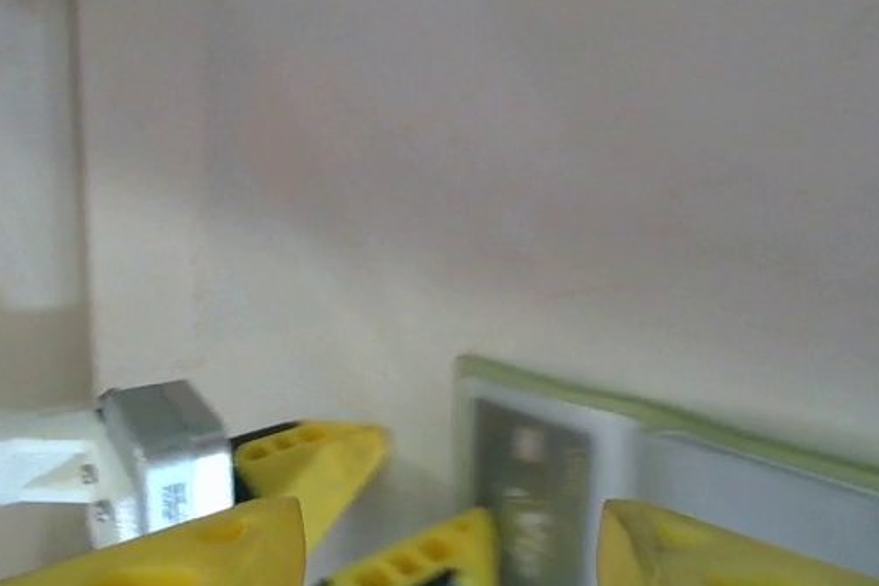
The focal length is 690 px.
Q1. Someone sees this photo directly on a screen. Which half, left or right, should they look at to find the part of the holder located at x=760, y=461?
A1. Right.

Q2. Suppose another picture is butted against this photo's right edge. Is the holder located at x=760, y=461 nearer that shared border than the opposite edge?
A2. Yes.

